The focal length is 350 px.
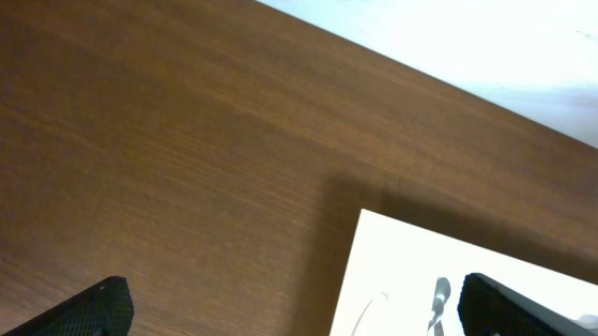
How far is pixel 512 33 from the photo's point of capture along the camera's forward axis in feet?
1.211

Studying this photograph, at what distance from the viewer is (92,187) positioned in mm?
372

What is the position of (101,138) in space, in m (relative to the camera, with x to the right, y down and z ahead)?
(-0.221, -0.033, 0.385)

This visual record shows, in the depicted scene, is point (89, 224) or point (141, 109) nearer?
point (89, 224)

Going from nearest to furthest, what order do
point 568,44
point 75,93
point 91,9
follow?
point 568,44, point 75,93, point 91,9

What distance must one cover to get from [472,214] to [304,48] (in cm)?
30.1

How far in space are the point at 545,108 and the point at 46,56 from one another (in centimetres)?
62.4

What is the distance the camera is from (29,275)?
0.344 meters

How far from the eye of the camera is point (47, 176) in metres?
0.368

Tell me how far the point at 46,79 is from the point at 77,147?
0.089 meters

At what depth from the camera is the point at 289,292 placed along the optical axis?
38.0 centimetres

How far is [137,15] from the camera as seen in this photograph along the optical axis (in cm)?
42.5

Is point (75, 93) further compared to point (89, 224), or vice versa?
point (75, 93)

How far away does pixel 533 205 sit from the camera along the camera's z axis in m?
0.453

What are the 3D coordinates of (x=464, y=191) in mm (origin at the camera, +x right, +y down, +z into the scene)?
(212, 30, 442)

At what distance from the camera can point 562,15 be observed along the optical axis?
0.331 metres

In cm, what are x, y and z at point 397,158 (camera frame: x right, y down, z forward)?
(12.4, -1.1, 43.7)

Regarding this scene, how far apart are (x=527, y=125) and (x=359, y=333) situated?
36.3 cm

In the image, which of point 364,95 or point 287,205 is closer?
point 287,205

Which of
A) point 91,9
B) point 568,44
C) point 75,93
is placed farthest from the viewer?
point 91,9

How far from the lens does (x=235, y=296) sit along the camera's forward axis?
370 mm

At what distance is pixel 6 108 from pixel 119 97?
0.116m

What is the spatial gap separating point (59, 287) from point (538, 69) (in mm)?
573
